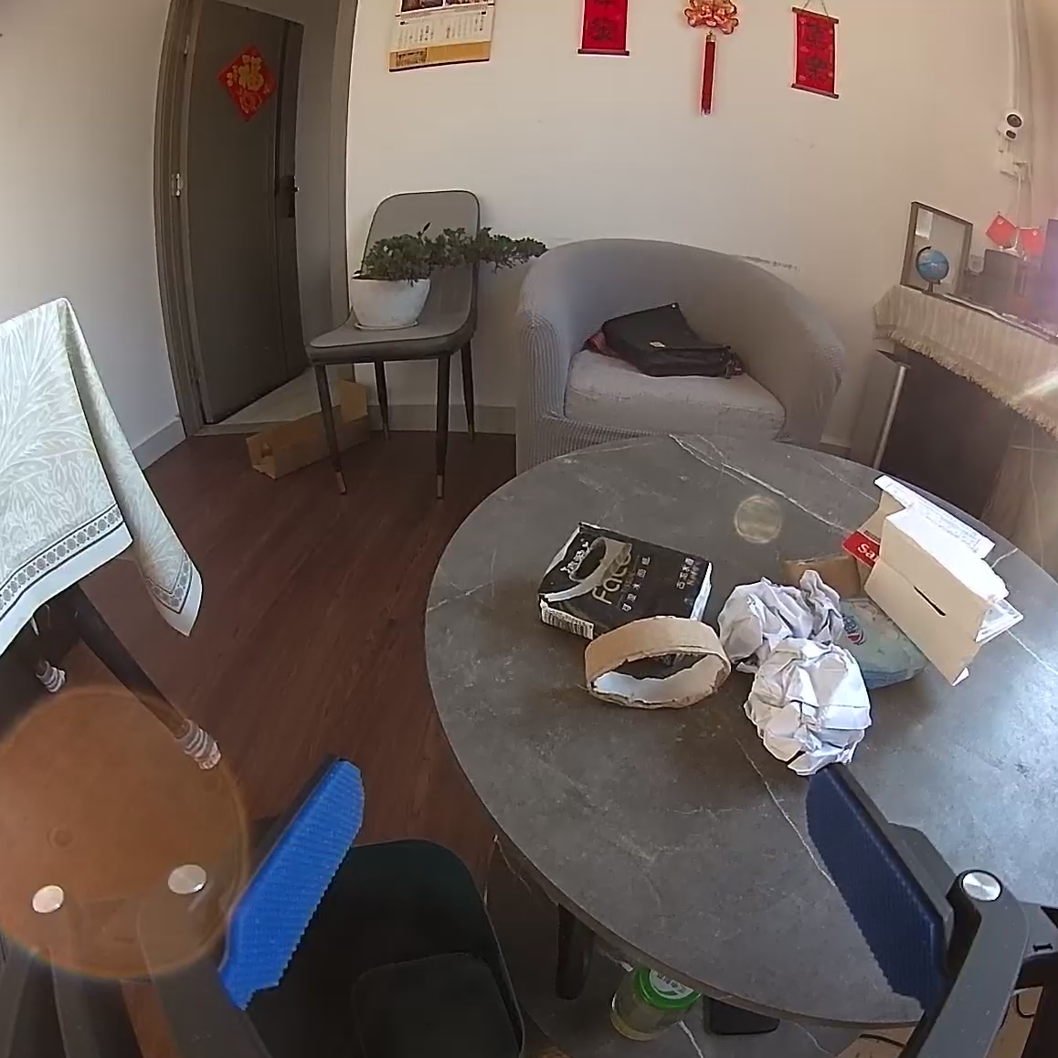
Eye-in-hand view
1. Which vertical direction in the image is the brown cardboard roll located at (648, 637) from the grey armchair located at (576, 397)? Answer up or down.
down
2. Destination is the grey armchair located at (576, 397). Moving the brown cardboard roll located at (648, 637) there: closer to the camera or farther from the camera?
farther
